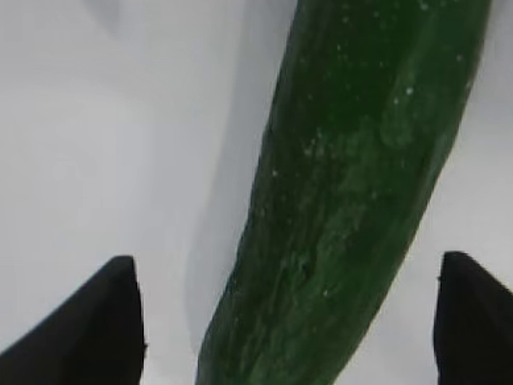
> Which horizontal and vertical shift centers the end effector on the cucumber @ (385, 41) (centimetres)?
right by 2.0 / up by 4.3
